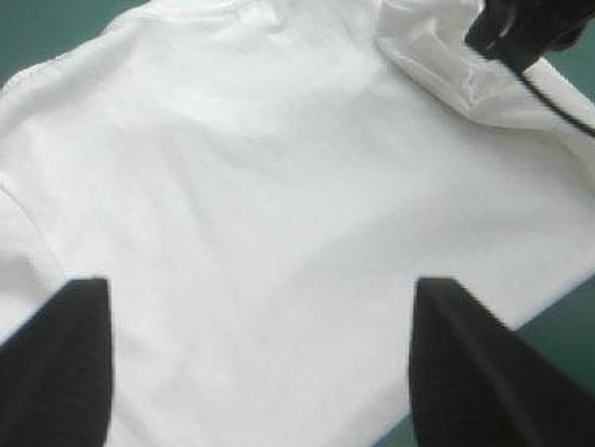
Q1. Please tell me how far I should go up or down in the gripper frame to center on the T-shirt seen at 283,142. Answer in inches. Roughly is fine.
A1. 4 down

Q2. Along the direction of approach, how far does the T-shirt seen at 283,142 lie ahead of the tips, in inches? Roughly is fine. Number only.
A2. 14

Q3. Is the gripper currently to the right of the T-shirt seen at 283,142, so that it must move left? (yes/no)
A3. no

